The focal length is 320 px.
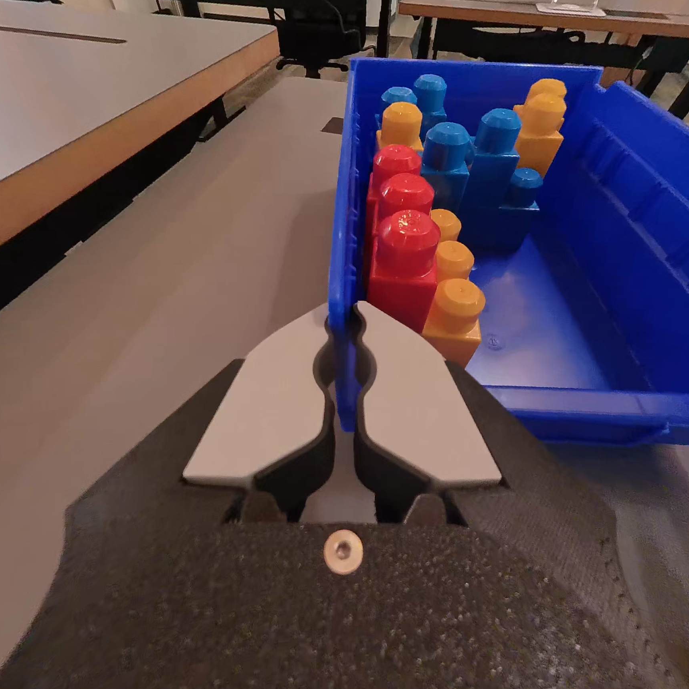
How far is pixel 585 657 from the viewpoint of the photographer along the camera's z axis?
4.1 cm

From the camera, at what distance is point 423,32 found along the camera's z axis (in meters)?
1.37

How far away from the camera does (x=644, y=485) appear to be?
0.17 meters

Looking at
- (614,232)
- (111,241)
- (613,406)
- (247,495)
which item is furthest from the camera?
(111,241)

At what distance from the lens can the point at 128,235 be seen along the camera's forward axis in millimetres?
282

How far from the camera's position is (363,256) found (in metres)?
0.20

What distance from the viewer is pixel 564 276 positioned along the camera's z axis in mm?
255

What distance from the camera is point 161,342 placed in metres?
0.22

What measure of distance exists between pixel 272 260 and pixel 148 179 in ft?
0.66

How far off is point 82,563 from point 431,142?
0.23 metres

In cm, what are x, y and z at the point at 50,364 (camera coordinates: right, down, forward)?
(-18.6, 1.2, 20.8)

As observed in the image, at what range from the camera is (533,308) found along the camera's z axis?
23.5 centimetres

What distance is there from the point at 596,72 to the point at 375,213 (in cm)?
25.5

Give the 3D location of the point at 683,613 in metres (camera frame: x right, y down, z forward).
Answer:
(0.146, 0.115, 0.141)

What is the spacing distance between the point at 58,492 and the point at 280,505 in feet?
0.53

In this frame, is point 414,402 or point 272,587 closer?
point 272,587

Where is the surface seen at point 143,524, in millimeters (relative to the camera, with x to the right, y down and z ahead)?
(-35, 31, 58)

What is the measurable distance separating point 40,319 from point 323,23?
6.674 feet

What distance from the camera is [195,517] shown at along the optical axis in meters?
0.06

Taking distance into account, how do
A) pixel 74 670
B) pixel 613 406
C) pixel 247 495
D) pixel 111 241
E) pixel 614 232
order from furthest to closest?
pixel 111 241, pixel 614 232, pixel 613 406, pixel 247 495, pixel 74 670

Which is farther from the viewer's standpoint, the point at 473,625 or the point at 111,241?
the point at 111,241

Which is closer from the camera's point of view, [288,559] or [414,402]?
[288,559]

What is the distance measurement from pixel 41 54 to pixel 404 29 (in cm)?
473.0
